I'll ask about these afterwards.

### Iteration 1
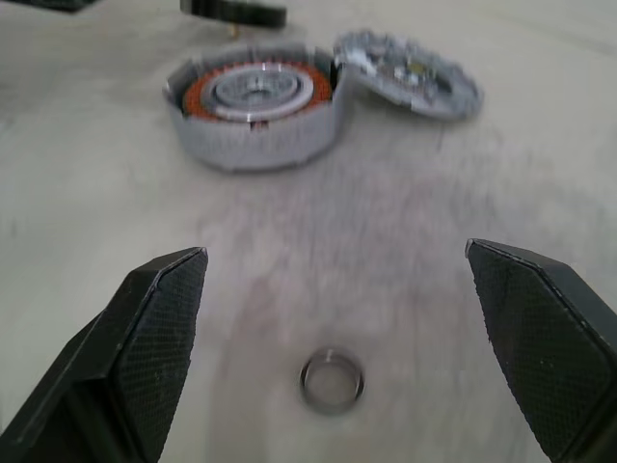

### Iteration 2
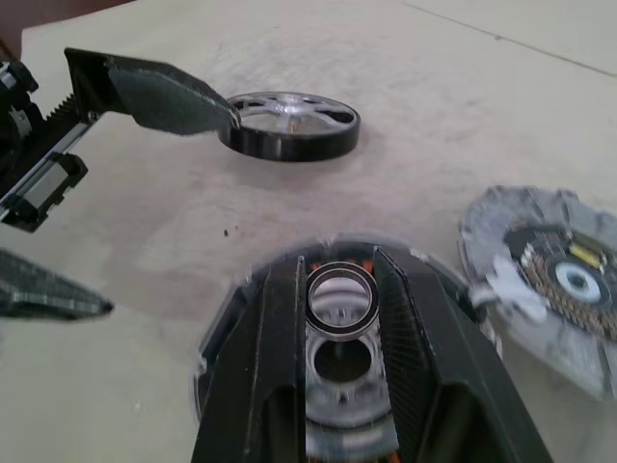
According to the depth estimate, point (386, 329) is 3.3 inches from the camera.
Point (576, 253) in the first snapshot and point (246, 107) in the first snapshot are 6.3 inches apart.
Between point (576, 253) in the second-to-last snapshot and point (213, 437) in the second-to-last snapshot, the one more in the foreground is point (213, 437) in the second-to-last snapshot.
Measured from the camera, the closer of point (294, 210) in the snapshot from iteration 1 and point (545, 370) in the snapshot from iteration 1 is point (545, 370) in the snapshot from iteration 1.
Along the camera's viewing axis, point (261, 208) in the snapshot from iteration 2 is 8.1 inches out.
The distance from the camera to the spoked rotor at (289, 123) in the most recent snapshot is 8.8 inches.
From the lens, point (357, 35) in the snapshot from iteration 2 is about 12.7 inches away.
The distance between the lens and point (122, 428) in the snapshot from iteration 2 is 5.5 inches.
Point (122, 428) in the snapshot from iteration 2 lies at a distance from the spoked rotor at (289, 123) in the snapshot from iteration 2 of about 6.7 inches.
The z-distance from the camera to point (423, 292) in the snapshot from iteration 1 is 5.7 inches.
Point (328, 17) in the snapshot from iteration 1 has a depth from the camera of 12.8 inches.
